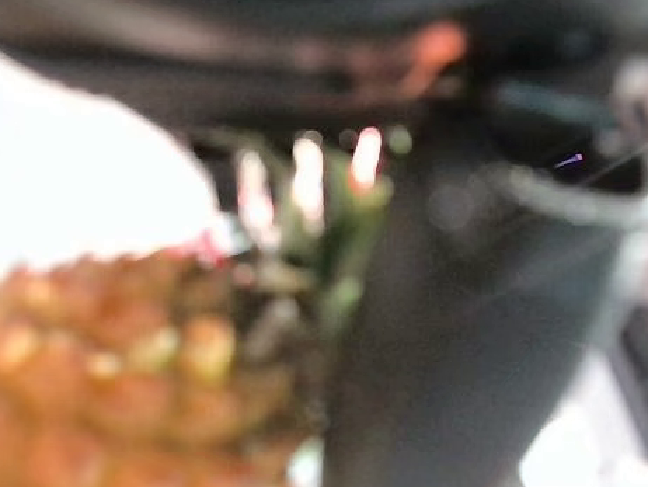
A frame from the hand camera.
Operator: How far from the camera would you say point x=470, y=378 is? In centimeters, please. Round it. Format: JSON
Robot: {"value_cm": 6}
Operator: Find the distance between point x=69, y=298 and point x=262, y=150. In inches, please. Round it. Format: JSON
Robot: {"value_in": 3}
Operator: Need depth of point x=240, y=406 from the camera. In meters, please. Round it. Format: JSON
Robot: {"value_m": 0.10}
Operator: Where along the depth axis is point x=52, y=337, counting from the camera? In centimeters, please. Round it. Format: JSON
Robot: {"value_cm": 10}
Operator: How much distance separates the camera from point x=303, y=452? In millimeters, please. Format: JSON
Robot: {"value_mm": 104}
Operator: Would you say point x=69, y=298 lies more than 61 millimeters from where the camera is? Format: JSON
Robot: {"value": true}
